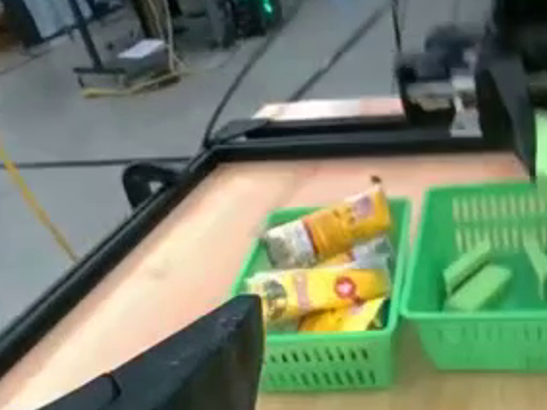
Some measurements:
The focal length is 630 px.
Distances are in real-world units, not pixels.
the point at 505,53 distance from the point at 341,126 - 381 millimetres
the point at 256,229 distance to camera - 608 millimetres
distance camera to the point at 290,198 - 646 millimetres
the point at 341,126 camera distance - 742 millimetres
depth excess of the point at 111,51 over the point at 466,322 - 4884 millimetres
3D distance between the point at 153,41 and the point at 111,51 - 352 millimetres
further back: the point at 505,53 or the point at 153,41 - The point at 153,41
